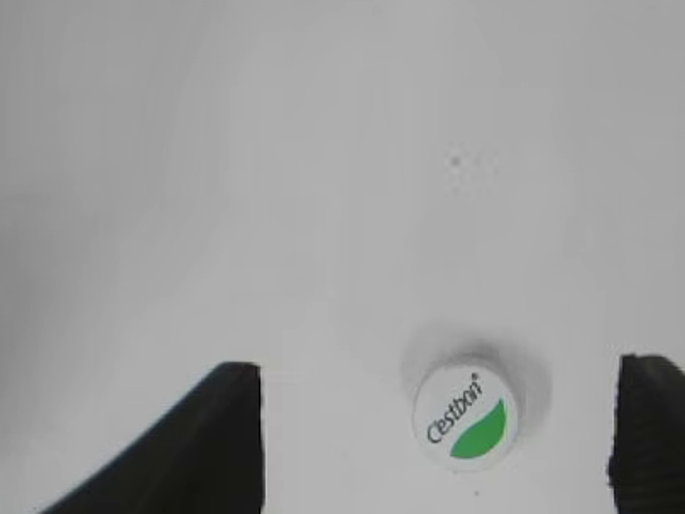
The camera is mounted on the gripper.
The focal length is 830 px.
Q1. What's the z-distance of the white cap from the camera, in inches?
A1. Depth: 9.1 inches.

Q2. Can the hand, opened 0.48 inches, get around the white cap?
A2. no

